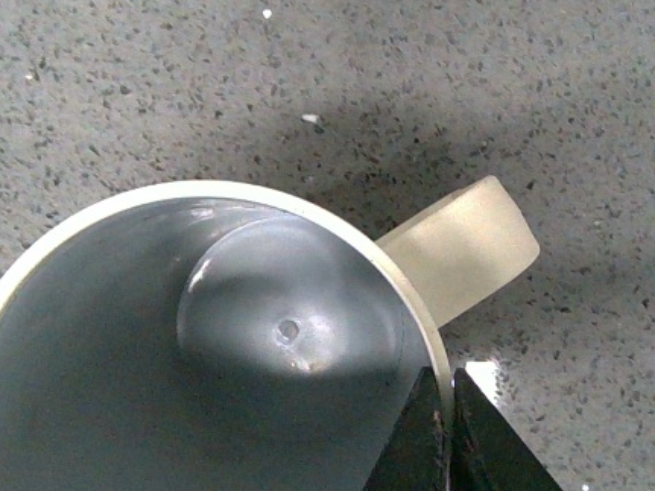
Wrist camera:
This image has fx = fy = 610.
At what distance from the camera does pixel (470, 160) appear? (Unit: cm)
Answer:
I'd say 18.6cm.
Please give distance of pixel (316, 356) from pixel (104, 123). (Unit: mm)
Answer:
Just about 99mm.
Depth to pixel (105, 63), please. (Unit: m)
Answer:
Close to 0.196m.
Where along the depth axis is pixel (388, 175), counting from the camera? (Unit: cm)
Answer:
Around 18.9cm.
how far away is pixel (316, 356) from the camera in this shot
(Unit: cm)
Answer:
Its depth is about 18.1cm.
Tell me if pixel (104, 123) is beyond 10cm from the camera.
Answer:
Yes
